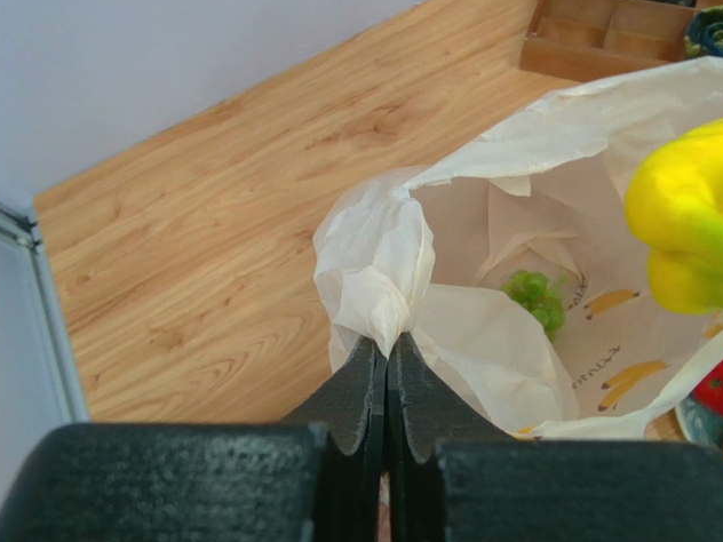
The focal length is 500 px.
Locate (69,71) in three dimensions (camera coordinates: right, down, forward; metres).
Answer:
(-0.316, -0.216, 0.552)

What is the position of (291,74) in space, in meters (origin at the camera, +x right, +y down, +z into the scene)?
(-0.092, -0.259, 0.660)

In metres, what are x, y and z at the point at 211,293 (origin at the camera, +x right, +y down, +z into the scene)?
(-0.166, 0.025, 0.559)

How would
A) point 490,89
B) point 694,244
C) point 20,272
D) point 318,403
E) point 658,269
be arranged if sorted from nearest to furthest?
1. point 318,403
2. point 694,244
3. point 658,269
4. point 490,89
5. point 20,272

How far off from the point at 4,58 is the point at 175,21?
171 mm

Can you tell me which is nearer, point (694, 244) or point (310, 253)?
point (694, 244)

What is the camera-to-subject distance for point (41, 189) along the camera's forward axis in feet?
2.152

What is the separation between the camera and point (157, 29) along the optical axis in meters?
0.555

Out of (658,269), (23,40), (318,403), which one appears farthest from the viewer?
(23,40)

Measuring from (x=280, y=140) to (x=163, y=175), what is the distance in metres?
0.155

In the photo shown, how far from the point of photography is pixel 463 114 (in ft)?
1.935

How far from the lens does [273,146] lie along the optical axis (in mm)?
621

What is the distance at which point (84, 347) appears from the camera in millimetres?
560

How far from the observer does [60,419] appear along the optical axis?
0.567 m

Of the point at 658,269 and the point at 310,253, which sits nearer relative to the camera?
the point at 658,269

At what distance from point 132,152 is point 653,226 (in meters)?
0.642

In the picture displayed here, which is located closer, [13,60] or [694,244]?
[694,244]

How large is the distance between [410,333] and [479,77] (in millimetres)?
554

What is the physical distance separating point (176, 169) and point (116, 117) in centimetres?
9.2

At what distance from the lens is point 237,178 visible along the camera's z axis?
2.008 ft

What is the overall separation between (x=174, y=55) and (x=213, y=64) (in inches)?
1.84

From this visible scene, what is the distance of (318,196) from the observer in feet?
1.909

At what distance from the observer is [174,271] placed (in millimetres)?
577
